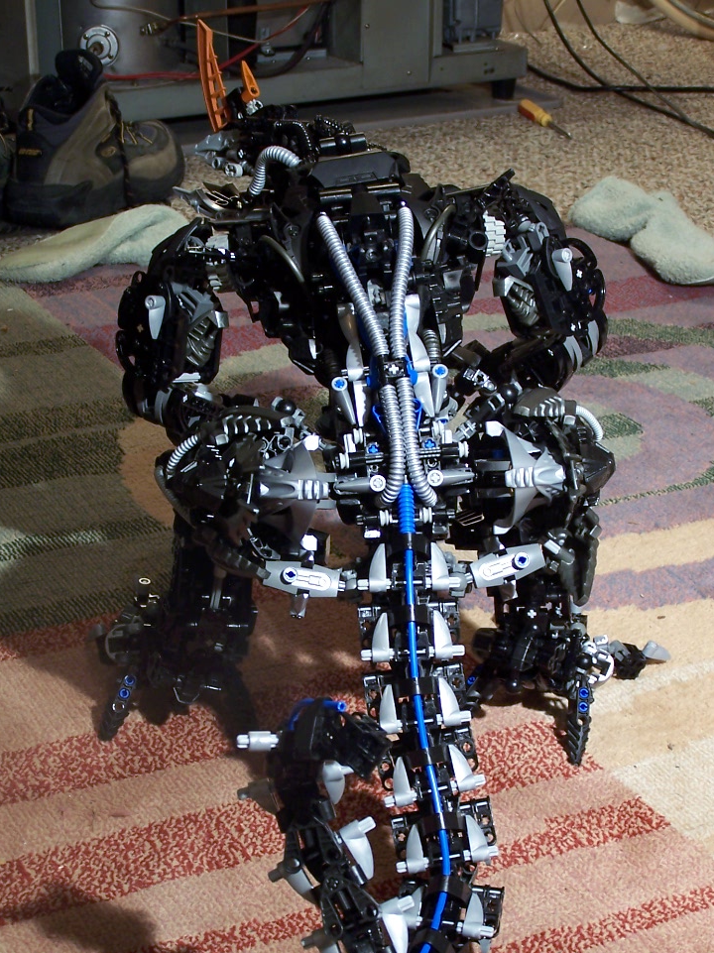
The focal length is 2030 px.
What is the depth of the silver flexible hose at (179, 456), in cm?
98.5
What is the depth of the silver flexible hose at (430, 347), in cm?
105.0
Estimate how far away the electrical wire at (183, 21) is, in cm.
255.5
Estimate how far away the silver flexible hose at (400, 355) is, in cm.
95.6
